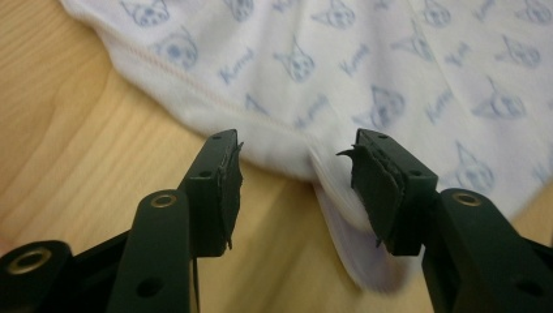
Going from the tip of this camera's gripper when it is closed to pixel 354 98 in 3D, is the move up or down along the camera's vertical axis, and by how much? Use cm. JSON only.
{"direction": "up", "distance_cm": 3.8}

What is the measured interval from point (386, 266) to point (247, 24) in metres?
0.152

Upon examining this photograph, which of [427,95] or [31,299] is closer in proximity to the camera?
[31,299]

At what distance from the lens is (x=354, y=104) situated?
0.153 meters

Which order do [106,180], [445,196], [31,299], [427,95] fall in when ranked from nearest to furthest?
[31,299] < [445,196] < [106,180] < [427,95]

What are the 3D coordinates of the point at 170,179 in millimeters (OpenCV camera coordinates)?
(-52, 12, 140)

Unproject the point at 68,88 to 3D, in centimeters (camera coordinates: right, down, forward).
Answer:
(-11.5, -3.8, 15.6)

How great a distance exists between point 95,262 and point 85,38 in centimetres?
16.0

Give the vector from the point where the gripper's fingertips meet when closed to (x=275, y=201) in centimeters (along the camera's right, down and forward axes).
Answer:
(-1.0, 1.6, 2.7)

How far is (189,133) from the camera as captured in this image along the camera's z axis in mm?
149

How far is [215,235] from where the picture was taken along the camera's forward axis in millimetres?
78

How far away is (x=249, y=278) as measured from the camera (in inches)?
4.89

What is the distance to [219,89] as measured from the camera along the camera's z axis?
0.494 ft

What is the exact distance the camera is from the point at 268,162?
12.7 centimetres

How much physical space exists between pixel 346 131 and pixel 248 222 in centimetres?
6.6

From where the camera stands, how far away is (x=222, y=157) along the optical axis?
86mm

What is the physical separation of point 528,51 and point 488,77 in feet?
0.145

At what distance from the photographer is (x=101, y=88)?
15.7 cm

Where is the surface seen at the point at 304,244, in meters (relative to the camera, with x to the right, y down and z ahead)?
(0.014, 0.041, 0.132)

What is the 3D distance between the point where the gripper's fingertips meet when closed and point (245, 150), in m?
0.032

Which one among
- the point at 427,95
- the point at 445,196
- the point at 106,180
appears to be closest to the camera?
the point at 445,196

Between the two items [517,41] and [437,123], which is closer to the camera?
[437,123]

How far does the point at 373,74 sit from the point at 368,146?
8.6 cm

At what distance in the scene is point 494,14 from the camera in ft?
0.662

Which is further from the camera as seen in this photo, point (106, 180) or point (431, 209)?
point (106, 180)

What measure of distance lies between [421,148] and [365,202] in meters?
0.072

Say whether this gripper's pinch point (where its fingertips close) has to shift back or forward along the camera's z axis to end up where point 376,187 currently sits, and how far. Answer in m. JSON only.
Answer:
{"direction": "back", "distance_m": 0.025}
